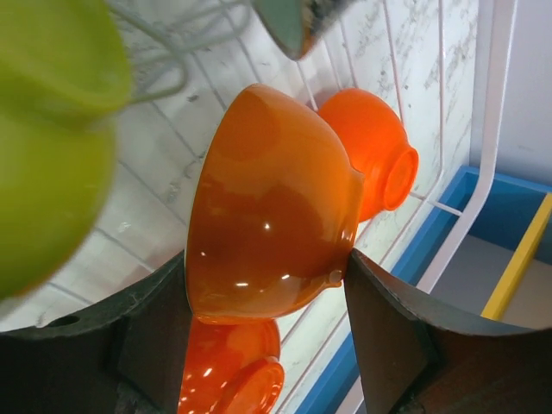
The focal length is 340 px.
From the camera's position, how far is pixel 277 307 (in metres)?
0.125

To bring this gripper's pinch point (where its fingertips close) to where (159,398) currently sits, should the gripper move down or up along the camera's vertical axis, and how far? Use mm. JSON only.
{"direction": "down", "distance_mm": 32}

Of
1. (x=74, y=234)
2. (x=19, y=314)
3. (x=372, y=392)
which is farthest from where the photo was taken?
(x=19, y=314)

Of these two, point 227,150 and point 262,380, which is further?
point 262,380

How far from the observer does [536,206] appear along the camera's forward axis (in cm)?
53.4

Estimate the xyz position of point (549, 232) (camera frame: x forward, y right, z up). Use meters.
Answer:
(0.544, 0.449, -0.040)

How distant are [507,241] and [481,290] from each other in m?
0.108

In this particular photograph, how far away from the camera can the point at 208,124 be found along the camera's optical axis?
20.6 cm

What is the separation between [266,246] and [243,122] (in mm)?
45

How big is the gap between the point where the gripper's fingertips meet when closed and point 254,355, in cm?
7.9

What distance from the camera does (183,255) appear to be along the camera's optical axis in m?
0.129

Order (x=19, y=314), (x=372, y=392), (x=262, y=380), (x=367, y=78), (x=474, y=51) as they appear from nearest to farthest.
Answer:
(x=372, y=392)
(x=19, y=314)
(x=262, y=380)
(x=367, y=78)
(x=474, y=51)

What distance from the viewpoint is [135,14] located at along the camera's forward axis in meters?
0.157

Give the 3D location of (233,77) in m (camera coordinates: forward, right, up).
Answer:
(0.206, -0.025, 0.080)

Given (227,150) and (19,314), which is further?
(19,314)

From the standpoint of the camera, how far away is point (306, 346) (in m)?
0.412

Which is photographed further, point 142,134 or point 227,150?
point 142,134

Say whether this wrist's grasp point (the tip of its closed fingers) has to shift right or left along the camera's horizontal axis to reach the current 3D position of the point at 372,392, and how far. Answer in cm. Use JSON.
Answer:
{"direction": "right", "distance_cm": 3.2}

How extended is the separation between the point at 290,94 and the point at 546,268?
596 millimetres

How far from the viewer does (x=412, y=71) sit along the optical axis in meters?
0.357

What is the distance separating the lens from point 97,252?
18.5 cm

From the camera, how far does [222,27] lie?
19.0cm

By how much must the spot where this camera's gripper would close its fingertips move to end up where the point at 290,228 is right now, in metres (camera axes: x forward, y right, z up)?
(-0.033, 0.007, 0.013)

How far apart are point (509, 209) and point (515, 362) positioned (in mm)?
649

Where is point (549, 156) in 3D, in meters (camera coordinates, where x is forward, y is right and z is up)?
(0.514, 0.424, 0.079)

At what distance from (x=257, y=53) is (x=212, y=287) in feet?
0.519

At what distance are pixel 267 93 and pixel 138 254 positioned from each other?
12.8cm
